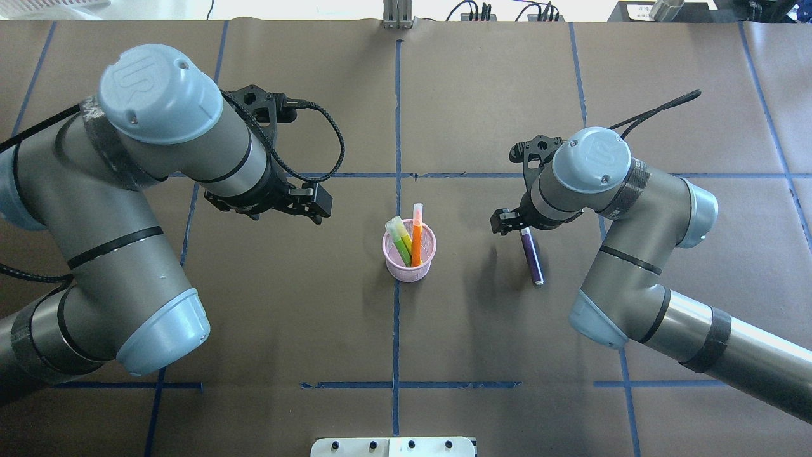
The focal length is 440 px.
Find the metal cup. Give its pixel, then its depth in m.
(663, 11), 1.077 m
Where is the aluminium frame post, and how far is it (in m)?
(397, 14), 0.992 m
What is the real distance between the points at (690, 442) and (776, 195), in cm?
52.6
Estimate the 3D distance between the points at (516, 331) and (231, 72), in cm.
80.5
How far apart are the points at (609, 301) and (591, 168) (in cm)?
16.0
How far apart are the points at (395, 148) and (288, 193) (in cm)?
42.8
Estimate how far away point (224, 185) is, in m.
0.429
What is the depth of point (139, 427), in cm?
72.8
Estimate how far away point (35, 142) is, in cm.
33.9
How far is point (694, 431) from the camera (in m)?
0.735
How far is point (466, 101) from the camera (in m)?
0.967
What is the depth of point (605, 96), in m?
0.973
